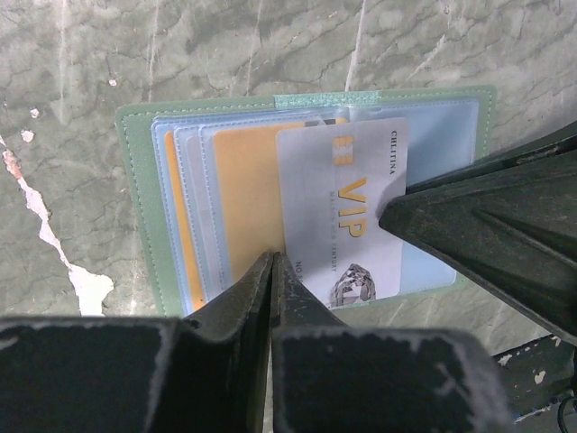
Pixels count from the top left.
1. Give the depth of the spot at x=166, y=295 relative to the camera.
0.159 metres
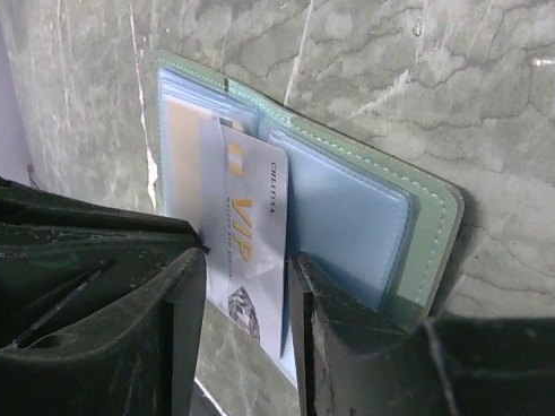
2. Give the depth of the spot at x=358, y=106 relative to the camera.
0.121 metres
